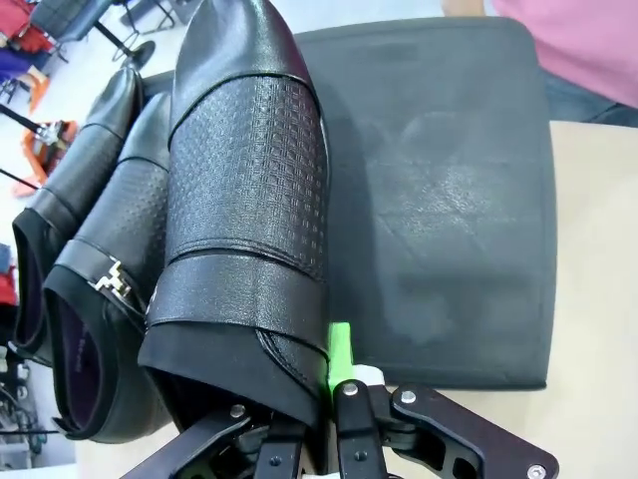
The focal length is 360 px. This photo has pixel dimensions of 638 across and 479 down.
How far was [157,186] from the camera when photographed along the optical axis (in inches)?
9.13

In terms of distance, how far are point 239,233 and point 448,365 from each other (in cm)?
16.8

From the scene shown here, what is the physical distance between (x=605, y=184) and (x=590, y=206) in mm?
31

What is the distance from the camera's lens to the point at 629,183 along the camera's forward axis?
24.8 cm

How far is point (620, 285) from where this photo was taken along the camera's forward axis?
23.4cm

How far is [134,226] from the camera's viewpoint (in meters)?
0.217

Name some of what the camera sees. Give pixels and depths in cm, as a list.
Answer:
- shoe [248, 181]: 11.8 cm
- stand [439, 199]: 21.7 cm

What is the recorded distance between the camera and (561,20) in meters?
0.286

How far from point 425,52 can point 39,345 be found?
1.175 ft

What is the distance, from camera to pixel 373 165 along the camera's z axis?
0.753 ft

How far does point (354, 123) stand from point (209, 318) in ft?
0.580

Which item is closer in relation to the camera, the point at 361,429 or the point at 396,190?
the point at 361,429

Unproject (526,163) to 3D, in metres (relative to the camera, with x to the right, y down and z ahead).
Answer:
(0.128, -0.051, 0.198)

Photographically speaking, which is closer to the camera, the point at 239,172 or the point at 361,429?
the point at 361,429

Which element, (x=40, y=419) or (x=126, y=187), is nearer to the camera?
(x=126, y=187)

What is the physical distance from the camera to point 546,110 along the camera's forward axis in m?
0.191

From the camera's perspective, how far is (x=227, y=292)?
10.2 cm

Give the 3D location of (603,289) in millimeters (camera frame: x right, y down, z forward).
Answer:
(237, 38, 239)
